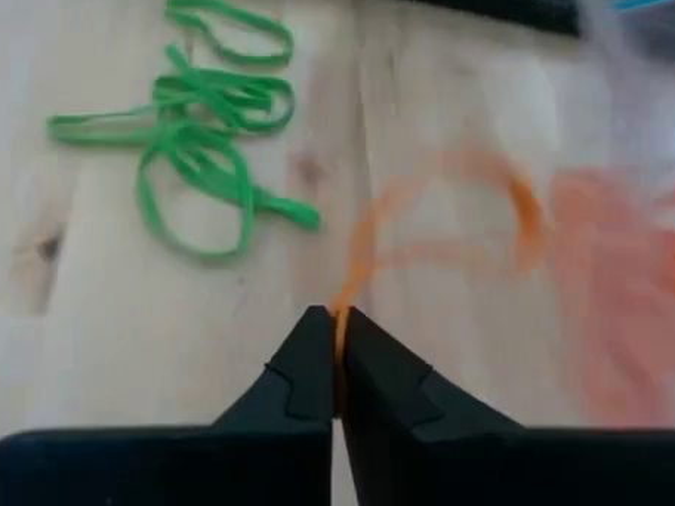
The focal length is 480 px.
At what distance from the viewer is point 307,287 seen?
201 mm

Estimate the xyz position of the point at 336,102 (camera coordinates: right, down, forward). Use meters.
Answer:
(-0.001, -0.080, 0.257)

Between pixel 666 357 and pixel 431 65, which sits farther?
pixel 431 65

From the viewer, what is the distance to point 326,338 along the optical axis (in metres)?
0.088

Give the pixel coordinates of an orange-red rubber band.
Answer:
[443,200]

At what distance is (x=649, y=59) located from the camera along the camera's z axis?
378 mm

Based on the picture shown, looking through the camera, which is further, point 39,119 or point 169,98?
point 169,98

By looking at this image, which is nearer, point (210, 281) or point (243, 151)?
point (210, 281)

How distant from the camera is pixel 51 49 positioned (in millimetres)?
215

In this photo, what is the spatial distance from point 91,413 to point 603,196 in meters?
0.285

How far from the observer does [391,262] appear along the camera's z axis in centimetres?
22.1

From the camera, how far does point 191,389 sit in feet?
0.549

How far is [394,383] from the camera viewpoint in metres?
0.072

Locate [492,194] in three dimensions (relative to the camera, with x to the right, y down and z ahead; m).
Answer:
(0.081, -0.031, 0.262)

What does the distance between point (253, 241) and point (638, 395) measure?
18.7cm

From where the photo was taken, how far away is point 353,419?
0.087 m

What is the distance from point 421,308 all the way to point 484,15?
0.770 feet

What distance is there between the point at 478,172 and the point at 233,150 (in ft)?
0.438
